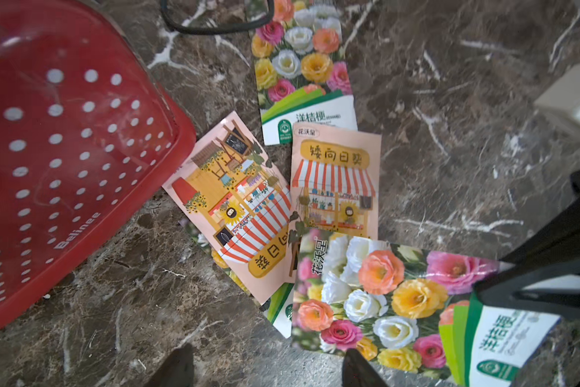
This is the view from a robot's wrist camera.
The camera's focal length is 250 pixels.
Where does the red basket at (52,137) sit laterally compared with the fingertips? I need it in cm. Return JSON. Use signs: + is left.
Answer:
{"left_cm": 11.4}
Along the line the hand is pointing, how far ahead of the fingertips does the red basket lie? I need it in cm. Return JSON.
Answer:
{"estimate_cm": 7.6}
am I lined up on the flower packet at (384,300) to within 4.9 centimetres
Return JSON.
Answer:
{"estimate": false}
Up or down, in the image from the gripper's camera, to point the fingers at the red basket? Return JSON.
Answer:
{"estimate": "up"}
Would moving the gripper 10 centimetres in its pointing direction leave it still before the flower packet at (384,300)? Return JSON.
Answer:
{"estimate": false}
